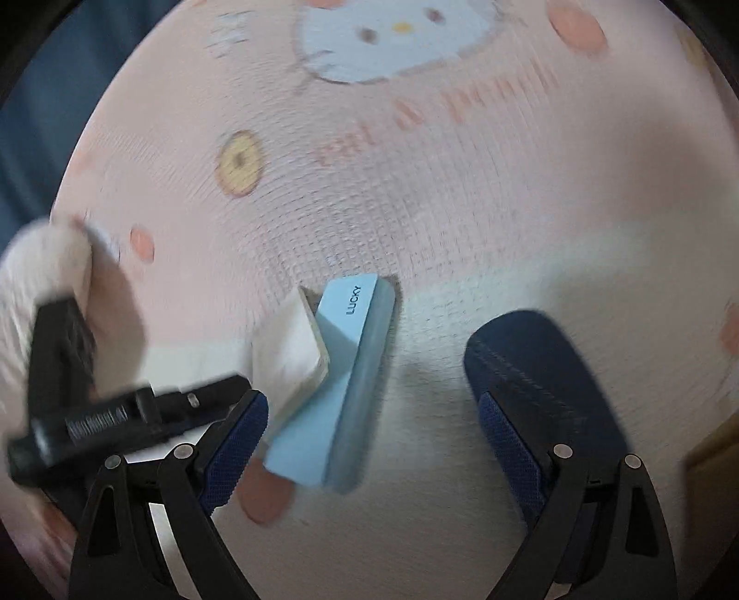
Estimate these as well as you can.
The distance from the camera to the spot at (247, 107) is 16.9 centimetres.
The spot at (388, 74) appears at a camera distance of 14.3 centimetres.
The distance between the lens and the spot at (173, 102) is 17.0 centimetres.
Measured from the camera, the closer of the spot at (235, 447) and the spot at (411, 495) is the spot at (235, 447).
